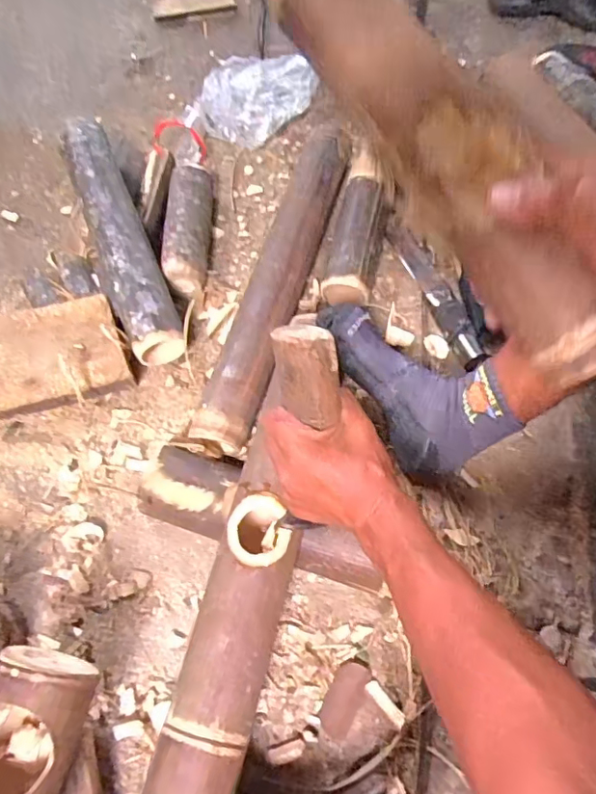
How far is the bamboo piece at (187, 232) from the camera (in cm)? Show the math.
Opposite edges: (196, 165), (181, 296)
Real size ≈ 18.0 cm
Size in the image = √((196 - 181)² + (296 - 165)²) = 132 px
Focal length ≈ 540 px
Depth = focal length × real size / size in the image = 540 × 18.0 / 132 = 73.6 cm
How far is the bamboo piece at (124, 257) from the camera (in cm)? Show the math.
Opposite edges: (69, 120), (166, 364)
Real size ≈ 32.8 cm
Size in the image = √((166 - 69)² + (364 - 120)²) = 263 px
Depth = focal length × real size / size in the image = 540 × 32.8 / 263 = 67.3 cm
